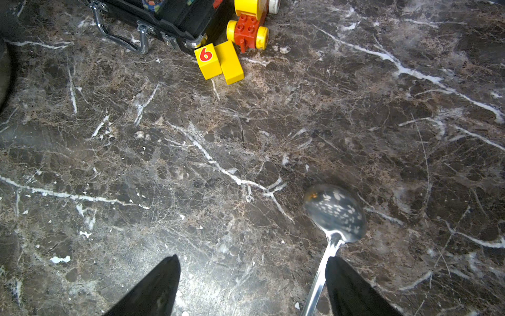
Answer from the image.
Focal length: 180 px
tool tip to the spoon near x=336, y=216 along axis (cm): 9.1
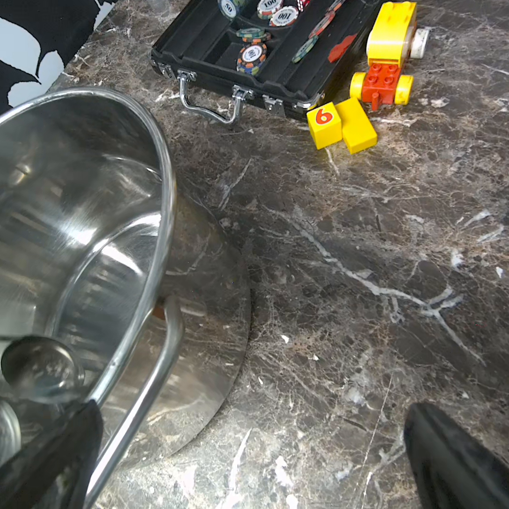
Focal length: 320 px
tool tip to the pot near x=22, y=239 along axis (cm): 20.9
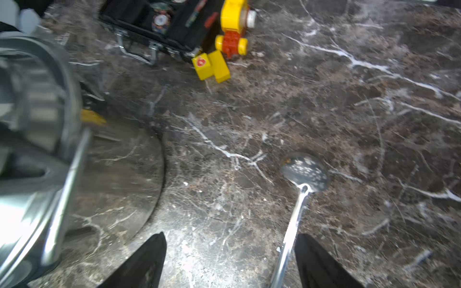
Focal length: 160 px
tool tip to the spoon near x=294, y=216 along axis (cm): 10.3
